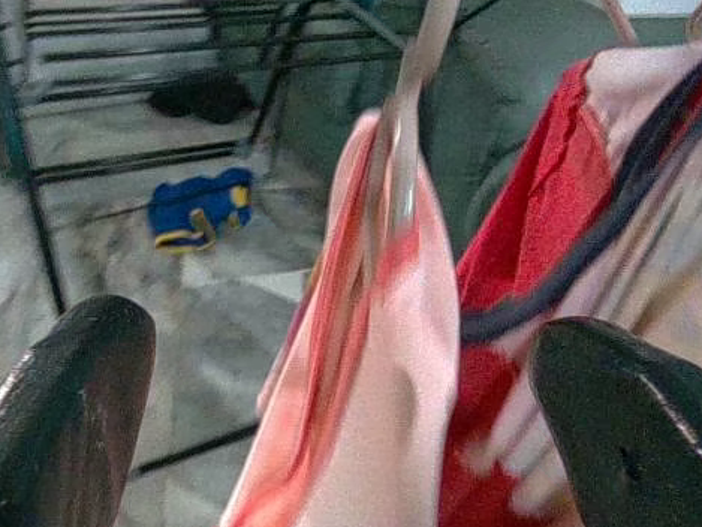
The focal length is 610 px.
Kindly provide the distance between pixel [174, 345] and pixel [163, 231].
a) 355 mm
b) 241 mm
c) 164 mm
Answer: b
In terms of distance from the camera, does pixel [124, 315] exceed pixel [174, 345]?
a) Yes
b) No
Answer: b
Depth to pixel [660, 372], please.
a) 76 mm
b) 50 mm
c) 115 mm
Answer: a
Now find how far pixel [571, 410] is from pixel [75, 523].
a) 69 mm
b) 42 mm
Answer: a
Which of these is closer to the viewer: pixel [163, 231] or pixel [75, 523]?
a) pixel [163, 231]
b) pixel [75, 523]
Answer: b
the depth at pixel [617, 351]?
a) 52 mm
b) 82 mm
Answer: b
